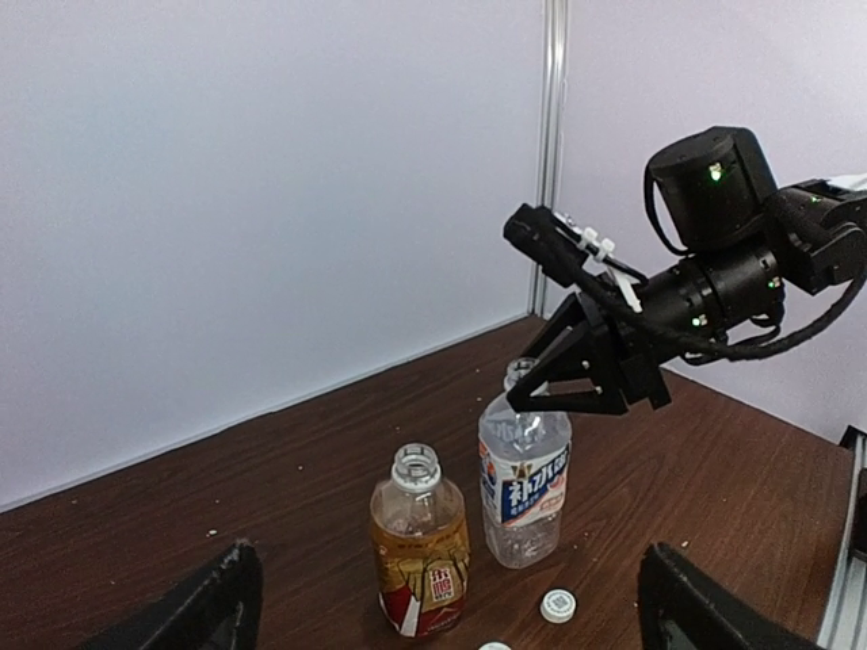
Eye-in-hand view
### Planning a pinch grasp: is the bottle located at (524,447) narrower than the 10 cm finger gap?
Yes.

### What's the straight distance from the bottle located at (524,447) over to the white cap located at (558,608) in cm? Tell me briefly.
About 16.7 cm.

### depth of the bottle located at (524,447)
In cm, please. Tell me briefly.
Around 31.3 cm.

